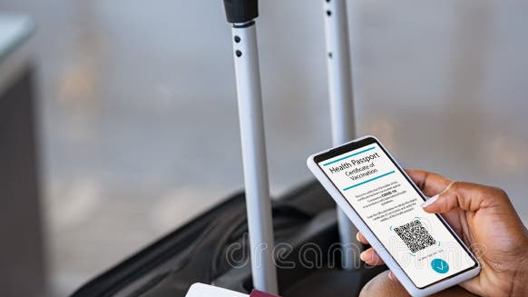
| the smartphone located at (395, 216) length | 15.6 centimetres. |
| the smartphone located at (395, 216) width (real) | 6.0 centimetres. |
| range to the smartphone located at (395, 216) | 119.7 centimetres. |
